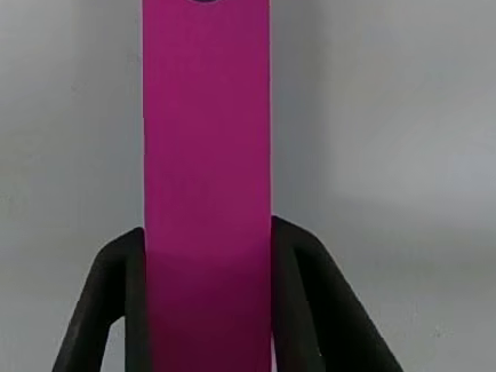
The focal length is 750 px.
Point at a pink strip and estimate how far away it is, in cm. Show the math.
Pixel: (207, 149)
Edges: (145, 261), (271, 260)
Span in pixels = sqrt((271 - 145)**2 + (261 - 260)**2) = 126 px
Physical span ~ 1.9 cm
Distance from the camera = focal length * physical span / span in pixels = 750 * 1.9 / 126 = 11.3 cm
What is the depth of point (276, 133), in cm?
12.9
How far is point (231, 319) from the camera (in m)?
0.12
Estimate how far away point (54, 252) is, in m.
0.13
